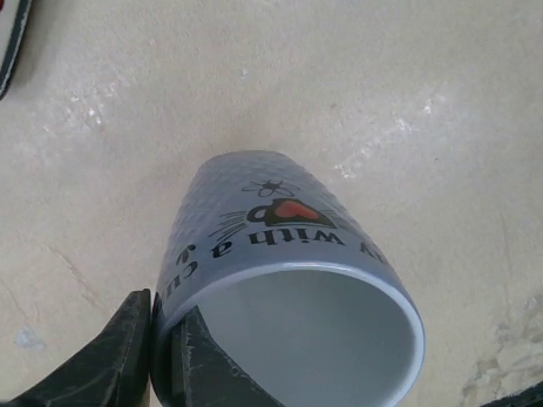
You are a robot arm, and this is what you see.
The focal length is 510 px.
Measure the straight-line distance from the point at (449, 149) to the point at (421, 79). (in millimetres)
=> Around 38 mm.
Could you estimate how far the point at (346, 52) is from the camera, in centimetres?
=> Depth: 23.5 cm.
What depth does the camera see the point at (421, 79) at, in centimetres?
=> The camera is 24.4 cm from the point at (421, 79).
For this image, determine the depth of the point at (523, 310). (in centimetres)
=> Roughly 29.6 cm from the viewpoint.
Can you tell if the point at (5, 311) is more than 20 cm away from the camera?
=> yes
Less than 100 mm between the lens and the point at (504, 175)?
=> no
